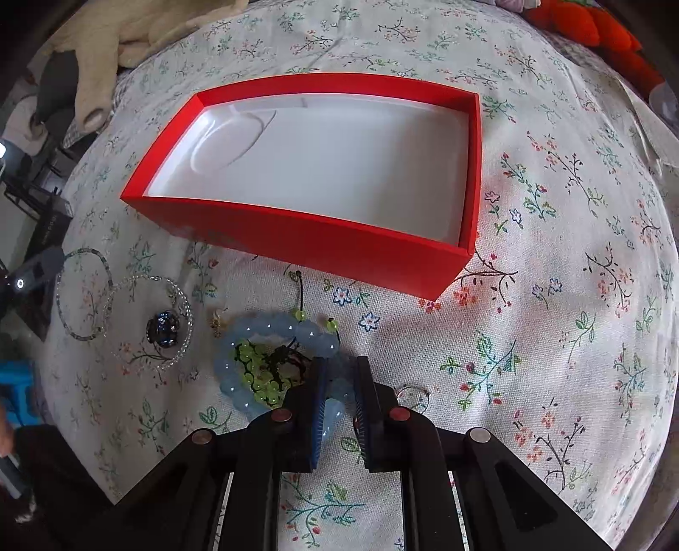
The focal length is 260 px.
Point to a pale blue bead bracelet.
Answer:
(271, 328)

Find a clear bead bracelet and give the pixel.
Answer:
(169,292)

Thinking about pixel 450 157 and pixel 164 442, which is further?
pixel 164 442

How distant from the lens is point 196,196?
11.6 cm

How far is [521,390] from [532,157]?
15.4cm

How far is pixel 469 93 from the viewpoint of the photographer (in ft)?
0.269

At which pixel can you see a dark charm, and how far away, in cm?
[162,328], 13.5 cm

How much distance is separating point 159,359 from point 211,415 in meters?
0.062

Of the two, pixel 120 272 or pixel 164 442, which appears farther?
pixel 120 272

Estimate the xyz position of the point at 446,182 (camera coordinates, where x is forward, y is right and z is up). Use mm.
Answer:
(91, 42, 46)

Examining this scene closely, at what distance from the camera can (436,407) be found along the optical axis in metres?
0.111

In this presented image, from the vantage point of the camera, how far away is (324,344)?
0.124m

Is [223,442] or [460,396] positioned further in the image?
[460,396]

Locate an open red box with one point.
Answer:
[322, 241]

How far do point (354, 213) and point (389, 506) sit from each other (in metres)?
0.136

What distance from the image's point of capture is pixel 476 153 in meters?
0.077

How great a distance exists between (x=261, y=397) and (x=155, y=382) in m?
0.090

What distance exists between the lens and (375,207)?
0.316 feet

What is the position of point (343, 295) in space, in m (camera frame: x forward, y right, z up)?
(0.128, 0.002, 0.002)

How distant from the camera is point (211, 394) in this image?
123mm

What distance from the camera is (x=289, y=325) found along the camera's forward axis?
0.127 m

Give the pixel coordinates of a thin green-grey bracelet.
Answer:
(80, 292)

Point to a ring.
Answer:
[413, 396]
